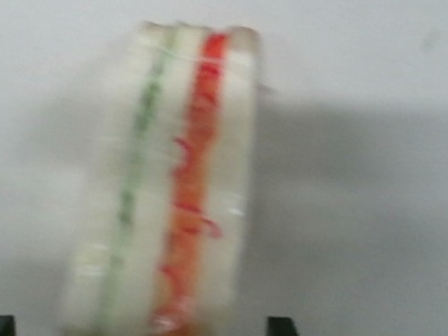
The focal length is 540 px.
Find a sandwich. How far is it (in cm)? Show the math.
Location: (160, 265)
Opposite edges: (84, 225), (241, 256)
Size in pixels = sqrt((241 - 84)^2 + (256 - 225)^2) = 160 px
Real size ≈ 4.9 cm
Depth = focal length * real size / size in pixels = 540 * 4.9 / 160 = 16.5 cm
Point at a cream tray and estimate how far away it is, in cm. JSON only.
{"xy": [430, 99], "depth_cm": 22.2}
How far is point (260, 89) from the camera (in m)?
0.22
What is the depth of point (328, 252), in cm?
24.0
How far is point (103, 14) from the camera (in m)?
0.21
